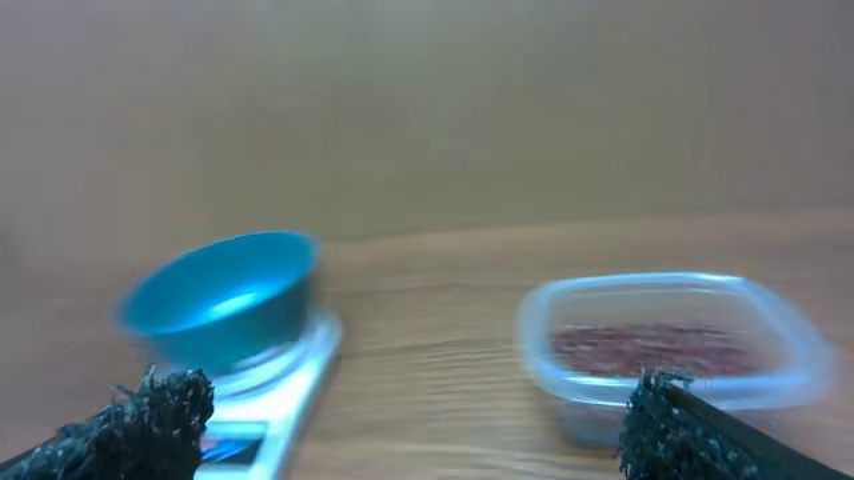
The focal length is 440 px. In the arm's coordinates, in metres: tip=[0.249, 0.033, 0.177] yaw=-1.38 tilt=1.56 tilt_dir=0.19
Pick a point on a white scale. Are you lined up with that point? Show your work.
White scale: pixel (264, 395)
Where the gripper would land if lowered straight down: below the picture
Error right in the picture: about -0.158 m
Error up in the picture: about 0.191 m
Picture right, in the arm's axes = (cos(yaw), sin(yaw)) = (cos(-1.38), sin(-1.38)) = (0.190, -0.982)
Picture up, in the arm's axes = (-sin(yaw), cos(yaw)) = (0.982, 0.190)
Move = error right * picture right + error up * picture up = -0.158 * (0.190, -0.982) + 0.191 * (0.982, 0.190) = (0.158, 0.191) m
Goal = tip + move = (0.249, 0.033) + (0.158, 0.191) = (0.407, 0.224) m
Distance to move = sqrt(0.158^2 + 0.191^2) = 0.248 m
Lined up (within 0.02 m)? 0.248 >= 0.02, so no
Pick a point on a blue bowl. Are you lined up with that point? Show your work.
Blue bowl: pixel (223, 302)
Where the gripper would land if lowered straight down: below the picture
Error right in the picture: about -0.235 m
Error up in the picture: about 0.306 m
Picture right, in the arm's axes = (cos(yaw), sin(yaw)) = (cos(-1.38), sin(-1.38)) = (0.190, -0.982)
Picture up, in the arm's axes = (-sin(yaw), cos(yaw)) = (0.982, 0.190)
Move = error right * picture right + error up * picture up = -0.235 * (0.190, -0.982) + 0.306 * (0.982, 0.190) = (0.256, 0.289) m
Goal = tip + move = (0.249, 0.033) + (0.256, 0.289) = (0.505, 0.322) m
Distance to move = sqrt(0.256^2 + 0.289^2) = 0.386 m
Lined up (within 0.02 m)? 0.386 >= 0.02, so no
